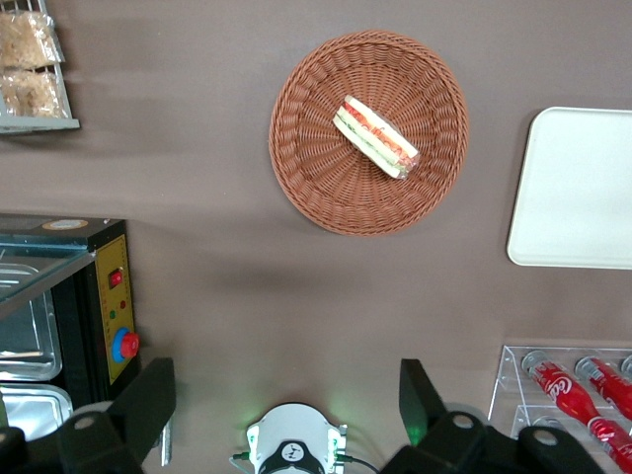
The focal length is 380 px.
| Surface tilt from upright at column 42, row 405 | 90° |
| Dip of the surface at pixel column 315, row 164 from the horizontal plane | 2° |
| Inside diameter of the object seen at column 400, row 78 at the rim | 10.3 inches |
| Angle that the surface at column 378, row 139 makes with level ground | 43° |
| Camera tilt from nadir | 16° |
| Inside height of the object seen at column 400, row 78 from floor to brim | 1.9 inches |
